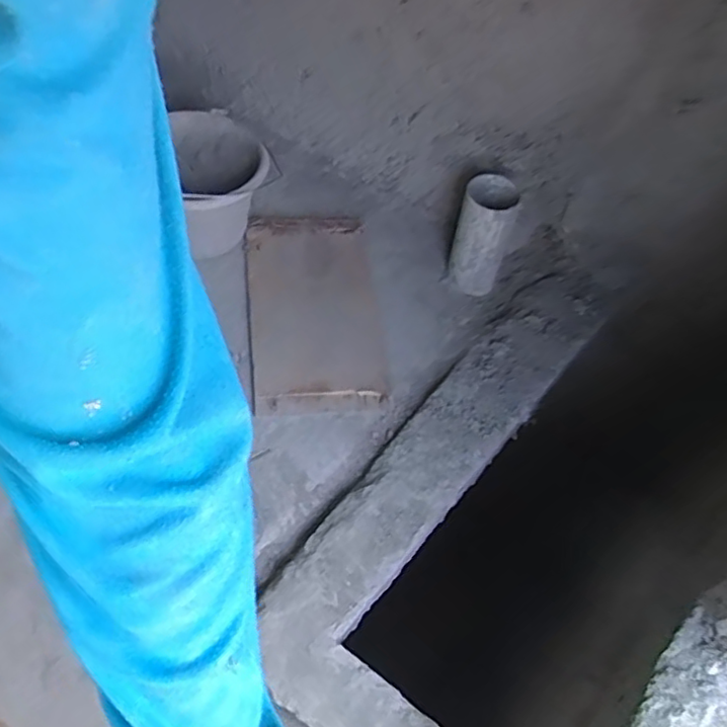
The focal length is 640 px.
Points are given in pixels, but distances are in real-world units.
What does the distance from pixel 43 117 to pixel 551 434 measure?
3.649 ft

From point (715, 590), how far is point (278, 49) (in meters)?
1.051

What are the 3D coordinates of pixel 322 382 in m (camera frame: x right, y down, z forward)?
(-0.064, 0.029, 1.000)

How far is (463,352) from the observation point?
1.022 metres

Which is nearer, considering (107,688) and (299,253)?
(107,688)

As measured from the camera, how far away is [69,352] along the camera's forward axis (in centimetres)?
21.0

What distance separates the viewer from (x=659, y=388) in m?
1.083

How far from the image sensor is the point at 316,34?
105.9 cm

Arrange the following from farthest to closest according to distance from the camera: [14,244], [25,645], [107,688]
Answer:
[25,645]
[107,688]
[14,244]

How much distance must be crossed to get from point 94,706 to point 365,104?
0.969 metres

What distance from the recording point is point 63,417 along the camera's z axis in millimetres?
234

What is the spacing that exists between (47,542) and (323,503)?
0.671 metres

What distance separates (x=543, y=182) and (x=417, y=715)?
782mm

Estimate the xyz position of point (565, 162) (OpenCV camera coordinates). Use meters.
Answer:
(0.306, -0.304, 0.967)

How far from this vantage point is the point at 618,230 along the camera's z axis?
1023 millimetres

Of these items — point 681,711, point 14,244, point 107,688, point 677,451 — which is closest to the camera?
point 14,244

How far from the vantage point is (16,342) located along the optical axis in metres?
0.202

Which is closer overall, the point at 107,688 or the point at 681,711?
the point at 107,688

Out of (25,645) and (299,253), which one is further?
(299,253)

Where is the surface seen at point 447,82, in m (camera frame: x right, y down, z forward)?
(0.127, -0.426, 0.968)

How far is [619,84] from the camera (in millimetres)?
823

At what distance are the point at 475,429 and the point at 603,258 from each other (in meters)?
0.399

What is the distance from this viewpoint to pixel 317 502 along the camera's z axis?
91.9cm
